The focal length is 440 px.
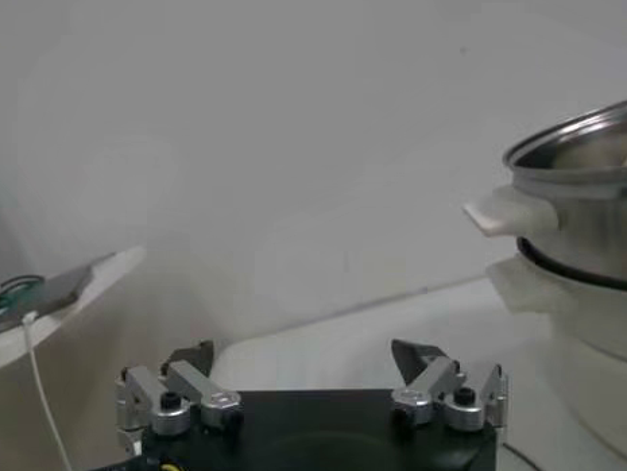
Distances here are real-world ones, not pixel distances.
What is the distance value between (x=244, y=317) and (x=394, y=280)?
0.831 feet

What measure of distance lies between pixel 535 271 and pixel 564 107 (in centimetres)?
38.7

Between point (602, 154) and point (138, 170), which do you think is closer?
point (602, 154)

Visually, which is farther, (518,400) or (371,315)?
(371,315)

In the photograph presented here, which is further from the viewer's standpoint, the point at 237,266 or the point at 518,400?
the point at 237,266

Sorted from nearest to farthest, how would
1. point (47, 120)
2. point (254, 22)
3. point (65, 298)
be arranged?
point (65, 298), point (254, 22), point (47, 120)

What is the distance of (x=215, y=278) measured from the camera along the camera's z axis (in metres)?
0.721

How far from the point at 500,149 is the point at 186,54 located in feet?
1.535

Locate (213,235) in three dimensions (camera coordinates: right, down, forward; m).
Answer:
(-0.161, 0.000, 0.702)

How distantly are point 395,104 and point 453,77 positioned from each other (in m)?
0.083

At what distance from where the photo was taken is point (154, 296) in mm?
736

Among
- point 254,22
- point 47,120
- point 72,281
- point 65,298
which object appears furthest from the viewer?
point 47,120

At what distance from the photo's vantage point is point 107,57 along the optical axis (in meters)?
0.643

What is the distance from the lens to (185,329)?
2.461ft

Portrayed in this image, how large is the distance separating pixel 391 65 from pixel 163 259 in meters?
0.458

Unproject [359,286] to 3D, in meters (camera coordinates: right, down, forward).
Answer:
(0.071, 0.082, 0.710)

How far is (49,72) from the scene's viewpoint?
65.3 cm

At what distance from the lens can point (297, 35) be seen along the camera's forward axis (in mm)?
618

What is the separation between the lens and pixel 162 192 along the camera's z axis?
68.8cm

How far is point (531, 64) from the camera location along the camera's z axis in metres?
0.611

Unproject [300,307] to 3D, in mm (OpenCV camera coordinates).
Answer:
(-23, 117, 725)

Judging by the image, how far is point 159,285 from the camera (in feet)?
2.400

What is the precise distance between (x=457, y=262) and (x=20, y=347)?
577 mm
